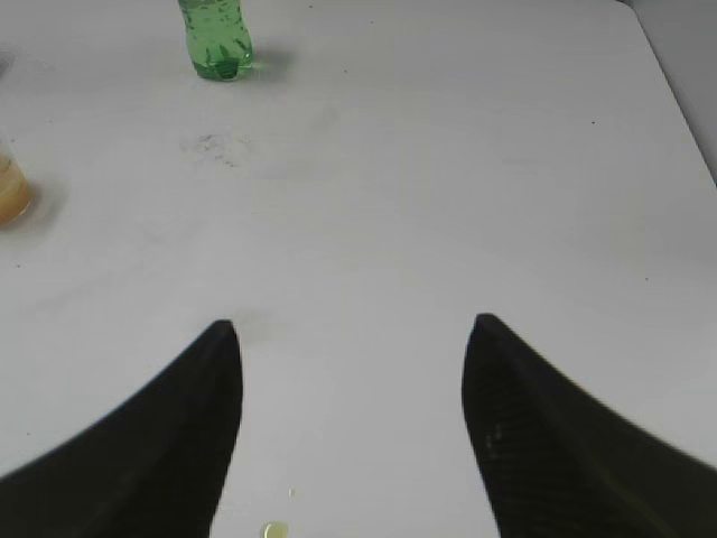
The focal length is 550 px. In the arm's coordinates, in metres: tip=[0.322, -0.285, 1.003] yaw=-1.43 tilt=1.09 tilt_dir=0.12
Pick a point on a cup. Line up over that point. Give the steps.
Cup: at (16, 193)
Where the gripper would land: below the picture
Offset right in the picture ≈ -0.248 m
Offset up in the picture ≈ 0.247 m
Picture right, in the arm's axes = (cos(yaw), sin(yaw)) = (cos(-1.43), sin(-1.43)) = (0.140, -0.990)
Picture up, in the arm's axes = (-sin(yaw), cos(yaw)) = (0.990, 0.140)
Move = offset right × picture right + offset up × picture up = -0.248 × (0.140, -0.990) + 0.247 × (0.990, 0.140) = (0.210, 0.280) m
New position = tip + move = (0.322, -0.285) + (0.210, 0.280) = (0.532, -0.005) m
Distance to move = √(0.210² + 0.280²) = 0.350 m
Already lined up (within 0.02 m)? 0.350 ≥ 0.02, so no
